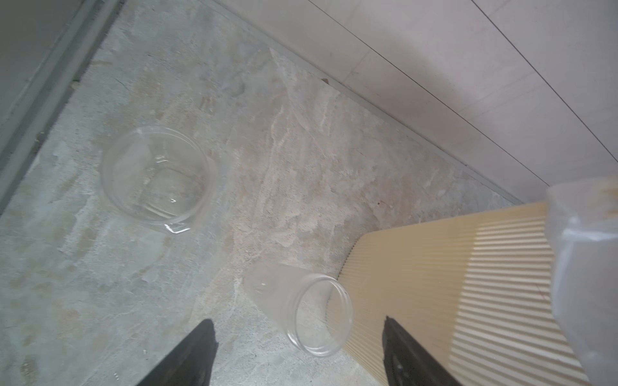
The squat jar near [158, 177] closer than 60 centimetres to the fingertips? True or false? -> True
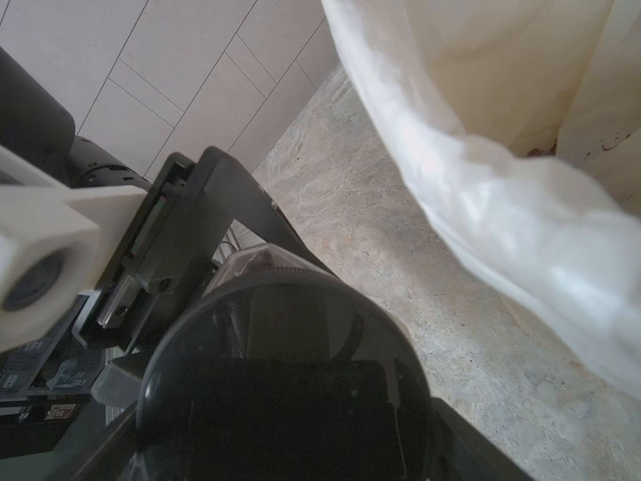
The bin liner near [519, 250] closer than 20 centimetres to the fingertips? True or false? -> True
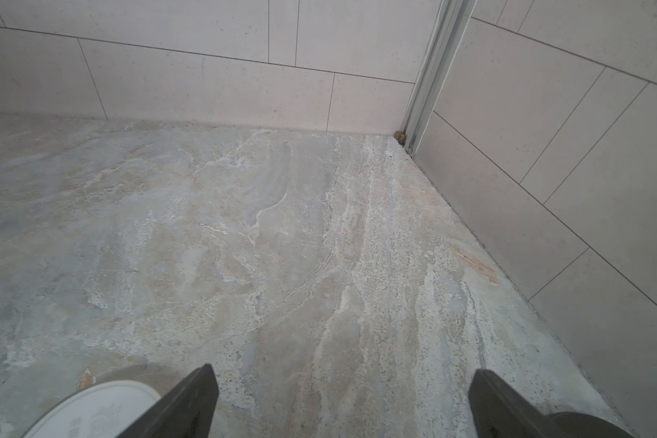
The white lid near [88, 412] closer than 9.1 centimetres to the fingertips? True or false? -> False
